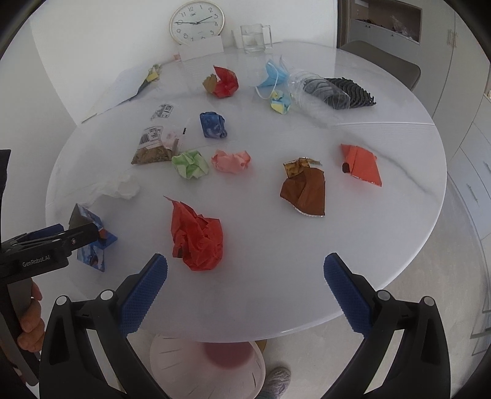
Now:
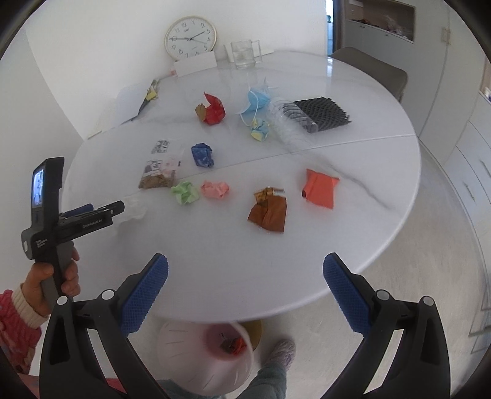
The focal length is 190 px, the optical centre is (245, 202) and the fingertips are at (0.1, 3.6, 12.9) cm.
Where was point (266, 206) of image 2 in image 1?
[302, 180]
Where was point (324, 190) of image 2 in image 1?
[368, 164]
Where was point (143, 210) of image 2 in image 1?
[135, 187]
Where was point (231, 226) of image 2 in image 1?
[254, 207]
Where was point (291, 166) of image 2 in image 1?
[322, 140]
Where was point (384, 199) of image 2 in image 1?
[422, 183]
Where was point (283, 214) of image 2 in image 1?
[322, 192]
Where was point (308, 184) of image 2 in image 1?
[349, 157]
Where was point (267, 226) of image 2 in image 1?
[303, 206]
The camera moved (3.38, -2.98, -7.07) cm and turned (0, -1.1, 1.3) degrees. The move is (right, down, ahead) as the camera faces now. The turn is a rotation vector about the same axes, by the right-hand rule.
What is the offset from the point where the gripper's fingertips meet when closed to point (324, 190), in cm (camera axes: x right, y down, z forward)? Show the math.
In image 1: (368, 164)
Lens distortion: too large to triangulate
Depth by eye ≈ 25.2 cm
Right of the camera ≈ 11.3 cm
Down from the camera ≈ -1.8 cm
Offset = (right, down, depth) − fingertips = (11.3, -1.8, 25.2) − (0.1, 3.6, 12.9) = (11.2, -5.4, 12.3) cm
Between the fingers? no
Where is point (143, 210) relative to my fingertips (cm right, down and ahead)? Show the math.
In image 1: (135, 187)
Lens distortion: too large to triangulate
Depth by eye ≈ 31.4 cm
Right of the camera ≈ -18.8 cm
Down from the camera ≈ 1.4 cm
Offset = (right, down, depth) − fingertips = (-18.8, 1.4, 31.4) − (0.1, 3.6, 12.9) = (-18.9, -2.2, 18.5) cm
Between the fingers? no
